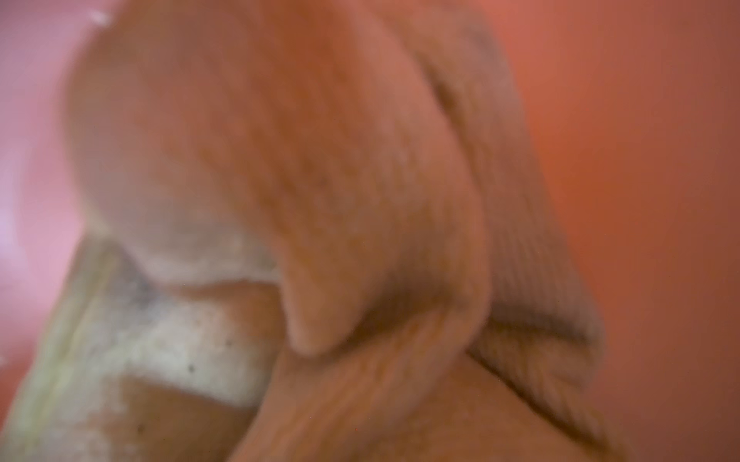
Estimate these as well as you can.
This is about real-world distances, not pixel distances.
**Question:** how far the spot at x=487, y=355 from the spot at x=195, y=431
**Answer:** Roughly 0.083 meters in a straight line.

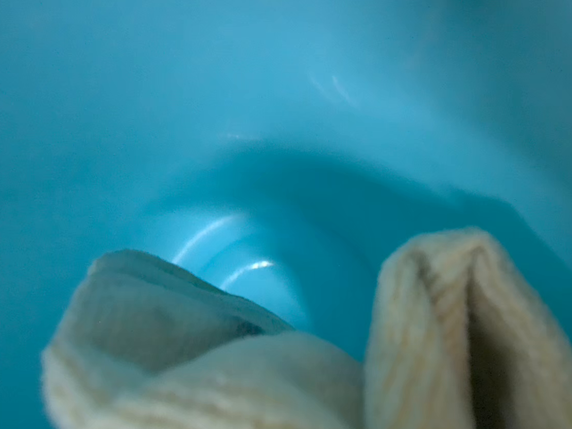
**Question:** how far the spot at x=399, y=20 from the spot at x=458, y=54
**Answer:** Roughly 0.011 meters in a straight line.

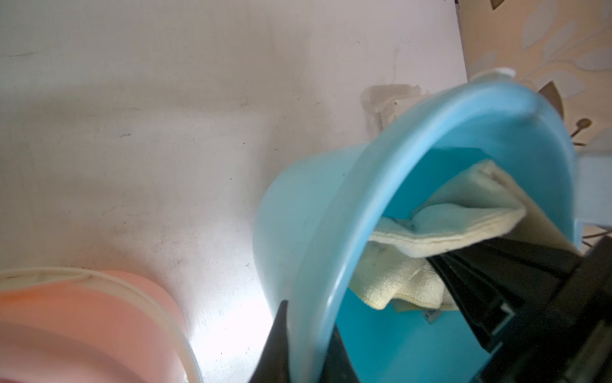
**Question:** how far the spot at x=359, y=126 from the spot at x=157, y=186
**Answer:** Roughly 0.304 meters in a straight line.

